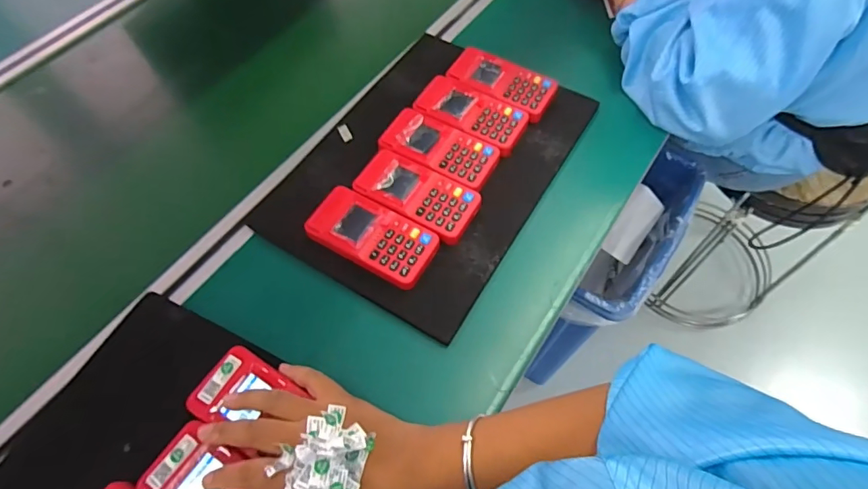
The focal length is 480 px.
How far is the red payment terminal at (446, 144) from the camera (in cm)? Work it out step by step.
Opposite edges: (390, 124), (492, 171)
Actual size ≈ 12.0 cm
Size in the image = √((492 − 390)² + (171 − 124)²) = 112 px
Depth = focal length × actual size / size in the image = 480 × 12.0 / 112 = 51.4 cm
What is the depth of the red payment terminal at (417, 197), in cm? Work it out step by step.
Opposite edges: (368, 163), (470, 223)
Actual size ≈ 12.0 cm
Size in the image = √((470 − 368)² + (223 − 163)²) = 118 px
Depth = focal length × actual size / size in the image = 480 × 12.0 / 118 = 48.8 cm
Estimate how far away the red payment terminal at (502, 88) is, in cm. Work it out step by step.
Opposite edges: (459, 55), (549, 104)
Actual size ≈ 12.0 cm
Size in the image = √((549 − 459)² + (104 − 55)²) = 102 px
Depth = focal length × actual size / size in the image = 480 × 12.0 / 102 = 56.5 cm
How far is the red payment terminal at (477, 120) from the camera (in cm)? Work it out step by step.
Opposite edges: (426, 86), (520, 136)
Actual size ≈ 12.0 cm
Size in the image = √((520 − 426)² + (136 − 86)²) = 106 px
Depth = focal length × actual size / size in the image = 480 × 12.0 / 106 = 54.3 cm
